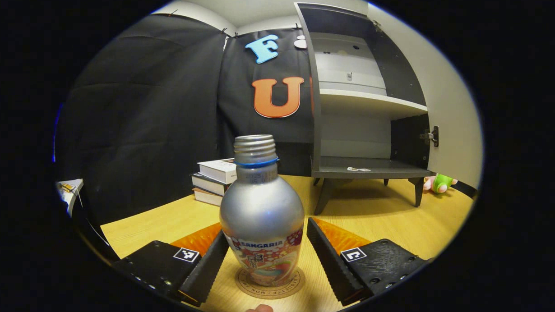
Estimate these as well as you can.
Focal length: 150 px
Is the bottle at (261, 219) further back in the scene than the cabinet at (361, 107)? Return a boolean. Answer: False
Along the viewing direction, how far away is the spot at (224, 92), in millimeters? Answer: About 775 millimeters.
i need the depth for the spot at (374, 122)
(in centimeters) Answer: About 46.6 centimeters.
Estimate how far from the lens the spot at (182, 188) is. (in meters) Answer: About 0.654 meters.
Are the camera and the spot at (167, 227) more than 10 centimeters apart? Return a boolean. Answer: True
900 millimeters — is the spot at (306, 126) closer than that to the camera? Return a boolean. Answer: True
